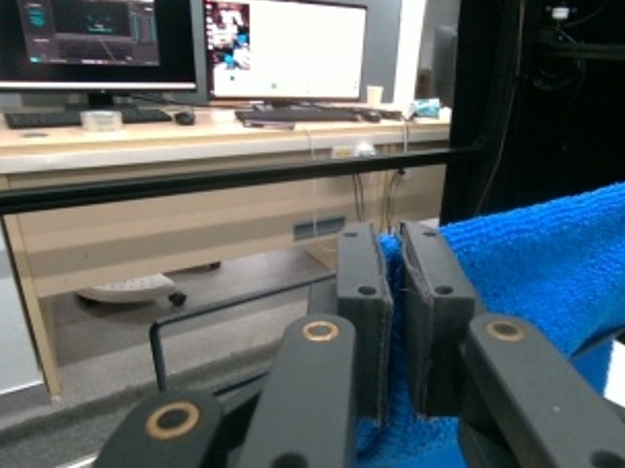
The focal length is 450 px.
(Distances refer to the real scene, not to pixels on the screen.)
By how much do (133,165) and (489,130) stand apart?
1067 mm

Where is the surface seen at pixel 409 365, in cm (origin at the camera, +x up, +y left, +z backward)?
(-2.5, -1.9, -8.5)

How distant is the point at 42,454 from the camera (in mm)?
1179

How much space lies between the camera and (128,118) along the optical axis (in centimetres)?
140.3

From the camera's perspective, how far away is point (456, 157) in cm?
136.7

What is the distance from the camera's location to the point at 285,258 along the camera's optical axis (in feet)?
7.262

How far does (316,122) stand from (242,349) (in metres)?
0.819

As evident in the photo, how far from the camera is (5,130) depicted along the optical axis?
1.203 meters

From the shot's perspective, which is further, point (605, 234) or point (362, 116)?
point (362, 116)

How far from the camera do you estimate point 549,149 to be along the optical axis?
142.1 cm

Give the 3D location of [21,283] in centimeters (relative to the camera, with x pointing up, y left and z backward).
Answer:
(-13.0, 75.7, -121.2)

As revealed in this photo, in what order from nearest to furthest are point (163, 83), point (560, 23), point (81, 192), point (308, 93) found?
1. point (81, 192)
2. point (560, 23)
3. point (163, 83)
4. point (308, 93)

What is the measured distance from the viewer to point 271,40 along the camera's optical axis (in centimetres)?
163.5

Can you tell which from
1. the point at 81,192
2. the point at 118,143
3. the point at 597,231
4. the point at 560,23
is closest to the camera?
the point at 597,231

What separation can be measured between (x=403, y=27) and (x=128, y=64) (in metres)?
3.819

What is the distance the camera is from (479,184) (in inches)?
57.33

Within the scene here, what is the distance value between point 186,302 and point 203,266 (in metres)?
0.289

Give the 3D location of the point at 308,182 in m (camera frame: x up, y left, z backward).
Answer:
(0.176, 0.012, -1.535)

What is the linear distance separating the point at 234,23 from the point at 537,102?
104.9cm

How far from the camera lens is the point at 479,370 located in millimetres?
62

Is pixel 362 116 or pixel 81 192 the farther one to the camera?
pixel 362 116

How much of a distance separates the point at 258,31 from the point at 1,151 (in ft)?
3.004

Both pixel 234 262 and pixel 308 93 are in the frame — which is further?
pixel 234 262
